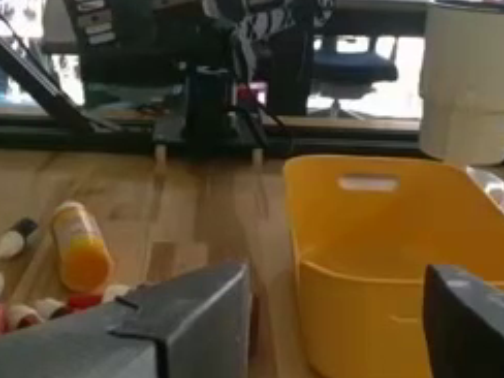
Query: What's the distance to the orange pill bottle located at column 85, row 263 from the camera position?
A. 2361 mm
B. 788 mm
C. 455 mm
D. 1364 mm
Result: C
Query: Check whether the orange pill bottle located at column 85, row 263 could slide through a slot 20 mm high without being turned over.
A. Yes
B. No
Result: B
